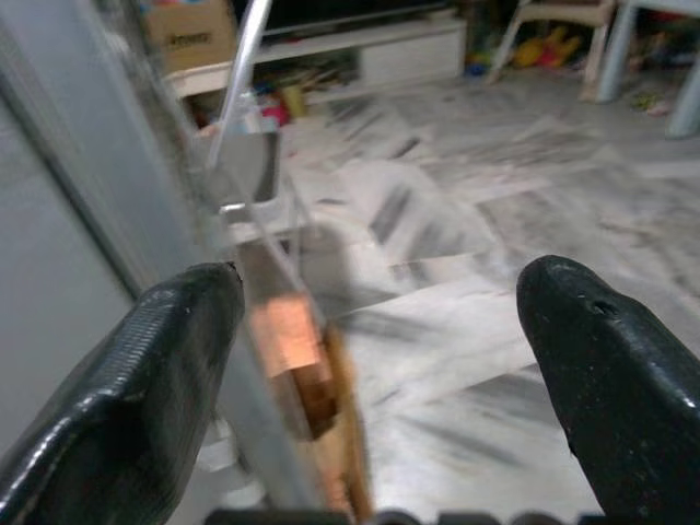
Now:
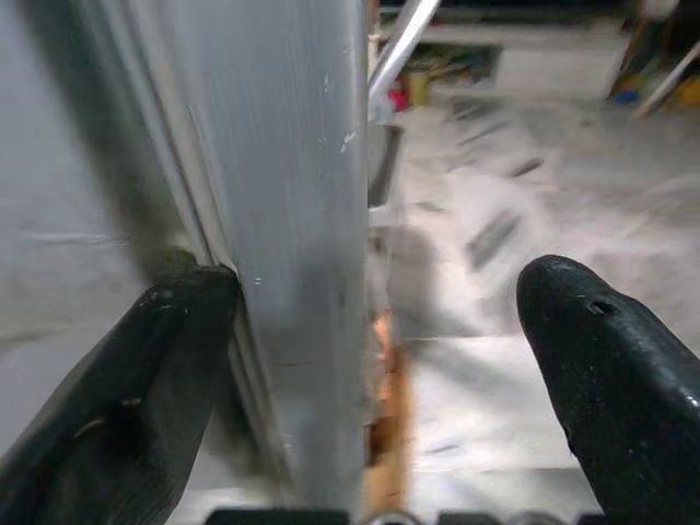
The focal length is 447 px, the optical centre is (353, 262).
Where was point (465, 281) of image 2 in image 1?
[375, 255]
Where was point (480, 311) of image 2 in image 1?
[394, 276]
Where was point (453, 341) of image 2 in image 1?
[376, 307]
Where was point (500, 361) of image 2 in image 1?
[418, 311]
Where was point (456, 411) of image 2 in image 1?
[391, 364]
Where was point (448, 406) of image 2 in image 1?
[383, 361]
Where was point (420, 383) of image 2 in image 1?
[355, 349]
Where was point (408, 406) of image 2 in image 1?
[348, 372]
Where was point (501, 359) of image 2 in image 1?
[419, 309]
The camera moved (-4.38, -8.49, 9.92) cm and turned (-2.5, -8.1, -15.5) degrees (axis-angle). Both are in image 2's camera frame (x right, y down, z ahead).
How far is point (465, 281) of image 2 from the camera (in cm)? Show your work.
Match in image 1: (375, 255)
Lens distortion: small
With the camera's turn undone = (375, 255) rotated by (2.5, 8.1, 15.5) degrees = (442, 250)
Parallax in y = 250 - 281 = -31 px
Pixels from centre = 250 - 262 = -12 px
Depth = (focal length · move down - pixels from centre · move ahead) / parallax = (447 · (-8.49) - (-12) · 9.92) / (-31) = (-3795.03 - (-119.04)) / (-31) = -3675.99 / (-31) = 118.6 cm
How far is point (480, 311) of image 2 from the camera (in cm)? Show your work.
Match in image 1: (394, 276)
Lens distortion: small
With the camera's turn undone = (394, 276) rotated by (2.5, 8.1, 15.5) degrees = (455, 276)
Parallax in y = 276 - 311 = -35 px
Pixels from centre = 276 - 262 = 14 px
Depth = (focal length · move down - pixels from centre · move ahead) / parallax = (447 · (-8.49) - 14 · 9.92) / (-35) = (-3795.03 - 138.88) / (-35) = -3933.91 / (-35) = 112.4 cm
